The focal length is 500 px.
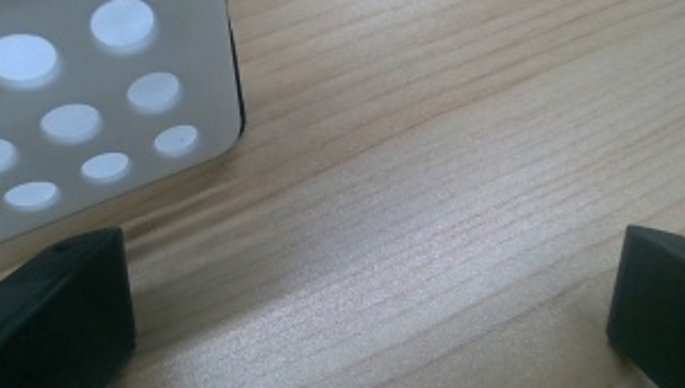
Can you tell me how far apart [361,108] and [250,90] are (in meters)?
0.028

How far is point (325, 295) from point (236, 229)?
24mm

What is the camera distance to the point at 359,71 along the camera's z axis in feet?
0.419

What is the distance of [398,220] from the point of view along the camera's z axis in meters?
0.109

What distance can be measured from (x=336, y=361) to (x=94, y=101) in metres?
0.063

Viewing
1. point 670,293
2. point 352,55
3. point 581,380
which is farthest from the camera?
point 352,55

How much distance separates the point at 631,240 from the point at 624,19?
3.39 inches

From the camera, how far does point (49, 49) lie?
6.5 centimetres

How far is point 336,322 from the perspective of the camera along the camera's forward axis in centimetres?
9.8

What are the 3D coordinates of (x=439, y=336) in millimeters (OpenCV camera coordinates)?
(19, 28, 98)

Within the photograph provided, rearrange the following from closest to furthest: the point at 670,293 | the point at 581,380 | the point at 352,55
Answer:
the point at 670,293 < the point at 581,380 < the point at 352,55

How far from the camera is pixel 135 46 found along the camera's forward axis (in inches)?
2.84

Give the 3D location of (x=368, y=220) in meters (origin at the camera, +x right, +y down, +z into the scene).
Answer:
(0.006, 0.006, 0.108)

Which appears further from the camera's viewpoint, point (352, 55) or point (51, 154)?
point (352, 55)

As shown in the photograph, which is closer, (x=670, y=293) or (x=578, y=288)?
(x=670, y=293)

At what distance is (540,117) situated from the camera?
4.87 inches

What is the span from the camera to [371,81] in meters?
0.126

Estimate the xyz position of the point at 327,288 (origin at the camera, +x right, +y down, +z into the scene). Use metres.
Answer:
(-0.003, 0.019, 0.101)

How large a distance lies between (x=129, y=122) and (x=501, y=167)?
0.264 ft

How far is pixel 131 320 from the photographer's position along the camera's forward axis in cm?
8.9

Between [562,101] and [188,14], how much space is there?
0.309 ft

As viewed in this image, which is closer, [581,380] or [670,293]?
[670,293]

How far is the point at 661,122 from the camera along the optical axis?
0.125 metres
